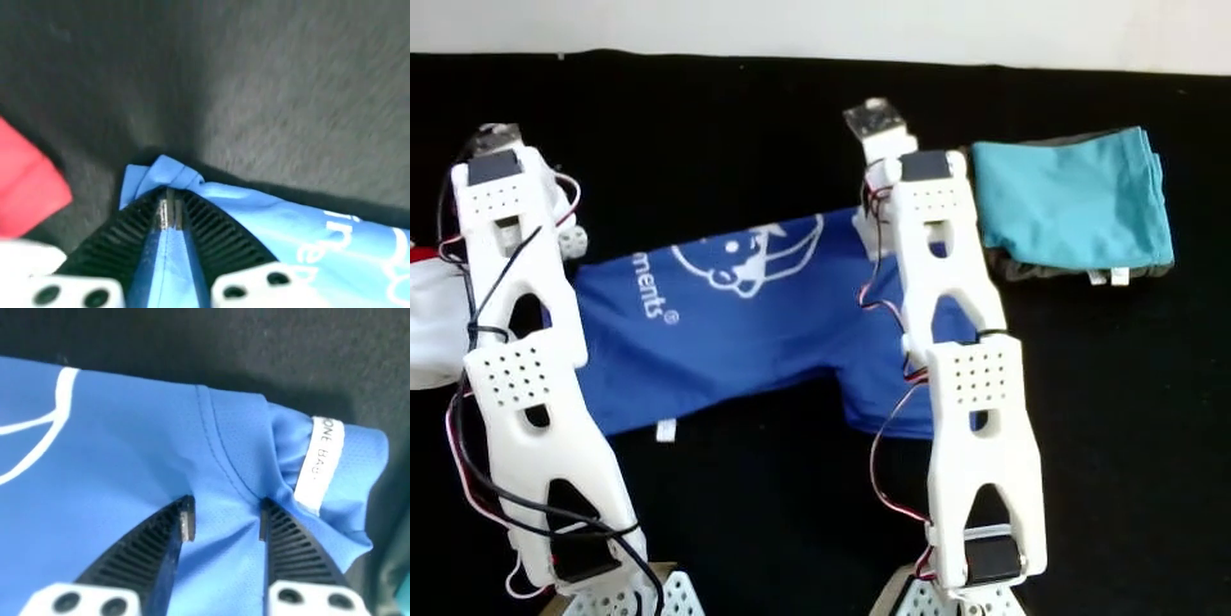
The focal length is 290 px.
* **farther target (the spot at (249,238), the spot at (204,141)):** the spot at (204,141)
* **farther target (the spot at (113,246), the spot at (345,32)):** the spot at (345,32)
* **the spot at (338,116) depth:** 12.4 cm
